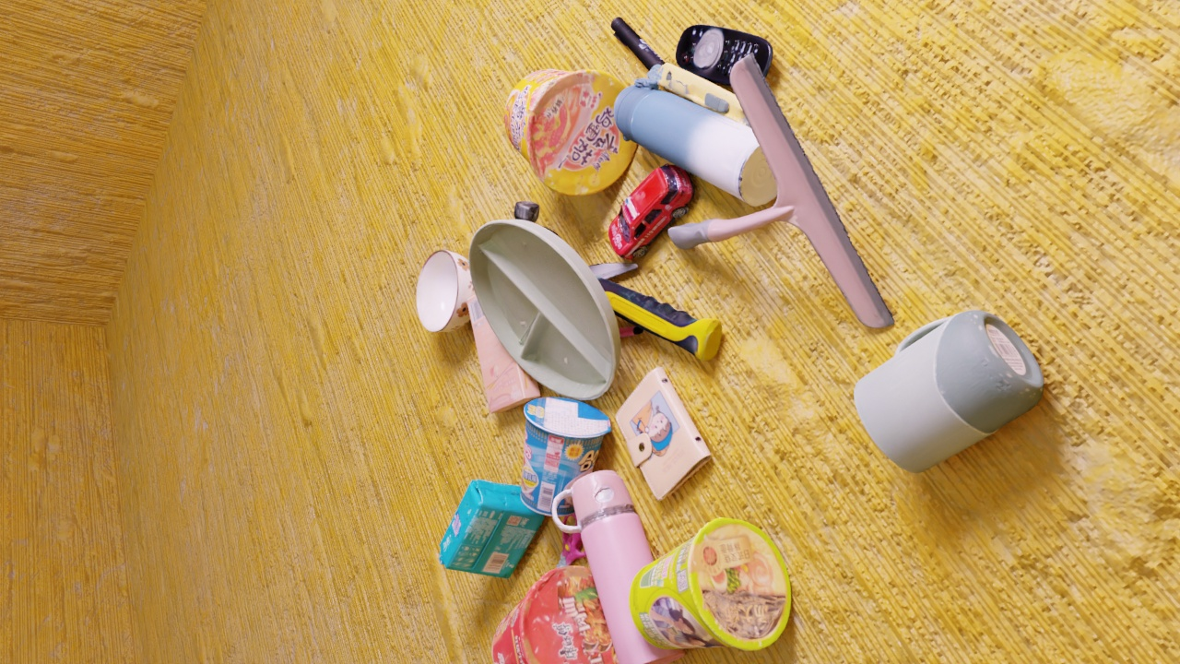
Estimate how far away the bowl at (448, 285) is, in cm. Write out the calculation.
Edge pixels: (444, 249), (444, 331)
Physical span parallel to the image plane ≈ 11.4 cm
Apparent span = 331 − 249 = 82 px
Focal length ≈ 850 px
Depth = focal length × physical span / apparent span = 850 × 11.4 / 82 = 118.2 cm
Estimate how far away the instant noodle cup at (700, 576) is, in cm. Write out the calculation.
Edge pixels: (630, 586), (790, 586)
Physical span parallel to the image plane ≈ 14.5 cm
Apparent span = 790 − 630 = 160 px
Depth = focal length × physical span / apparent span = 850 × 14.5 / 160 = 77.0 cm
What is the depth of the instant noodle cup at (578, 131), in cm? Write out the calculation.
Edge pixels: (511, 143), (636, 144)
Physical span parallel to the image plane ≈ 14.2 cm
Apparent span = √((636 − 511)² + (144 − 143)²) = 125 px
Depth = focal length × physical span / apparent span = 850 × 14.2 / 125 = 96.6 cm
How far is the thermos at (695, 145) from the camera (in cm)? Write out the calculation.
Edge pixels: (615, 99), (776, 185)
Physical span parallel to the image plane ≈ 18.2 cm
Apparent span = √((776 − 615)² + (185 − 99)²) = 183 px
Depth = focal length × physical span / apparent span = 850 × 18.2 / 183 = 84.5 cm
